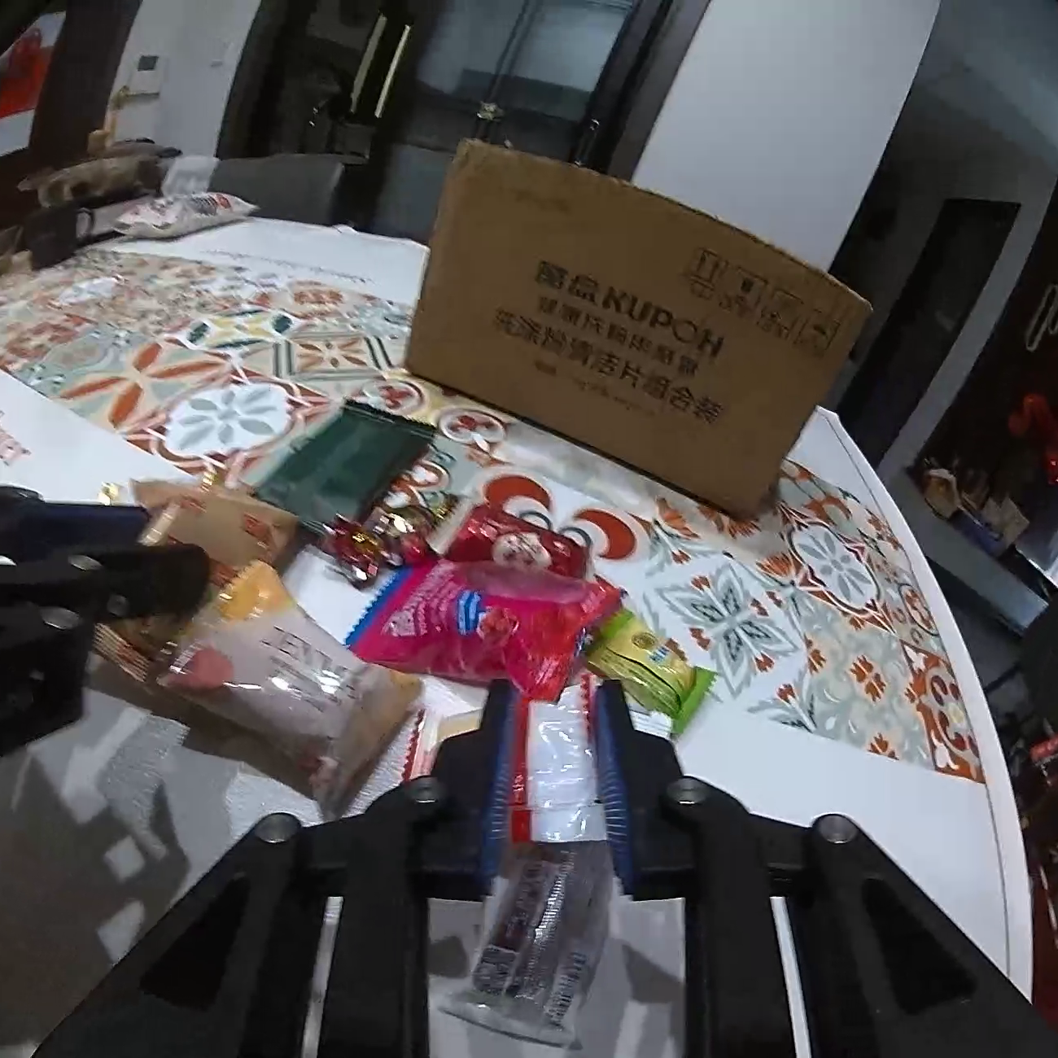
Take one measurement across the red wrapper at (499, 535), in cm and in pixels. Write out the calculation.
Real size ≈ 5.6 cm
Opposite edges: (440, 528), (584, 547)
Size in the image = sqrt((584 - 440)^2 + (547 - 528)^2) = 145 px
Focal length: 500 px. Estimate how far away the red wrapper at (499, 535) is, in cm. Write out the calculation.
Distance = focal length * real size / size in the image = 500 * 5.6 / 145 = 19.3 cm
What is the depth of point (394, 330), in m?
0.345
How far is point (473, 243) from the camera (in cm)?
22.7
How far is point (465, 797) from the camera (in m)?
0.078
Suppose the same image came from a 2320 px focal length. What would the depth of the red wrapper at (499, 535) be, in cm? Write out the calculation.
Distance = focal length * real size / size in the image = 2320 * 5.6 / 145 = 89.6 cm
